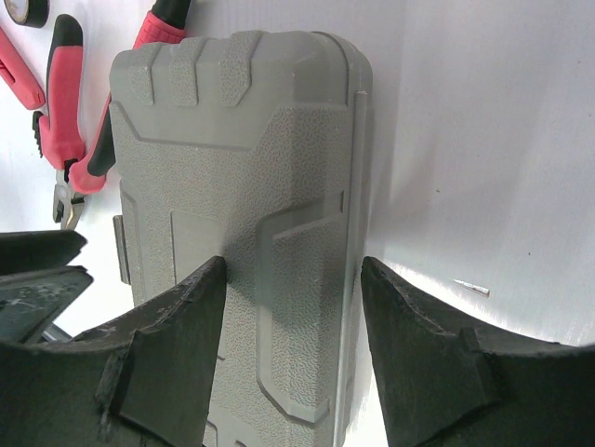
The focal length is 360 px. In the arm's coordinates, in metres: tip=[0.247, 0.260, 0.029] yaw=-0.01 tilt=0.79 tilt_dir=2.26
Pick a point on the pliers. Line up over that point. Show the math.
Pliers: at (70, 121)
Going straight down, the gripper lands at: (295, 264)
Offset right in the picture ≈ -0.200 m
Offset up in the picture ≈ 0.051 m
Picture right, in the arm's axes = (cos(yaw), sin(yaw)) = (cos(-0.01), sin(-0.01)) = (1.000, -0.010)
Picture up, in the arm's axes = (-sin(yaw), cos(yaw)) = (0.010, 1.000)
Move = offset right * picture right + offset up * picture up = -0.200 * (1.000, -0.010) + 0.051 * (0.010, 1.000) = (-0.199, 0.053) m
Target = tip + move = (0.247, 0.260) + (-0.199, 0.053) = (0.048, 0.313) m
Distance to move = sqrt((-0.199)^2 + 0.053^2) = 0.206 m
Lined up to begin with (within 0.02 m)? 0.206 >= 0.02, so no
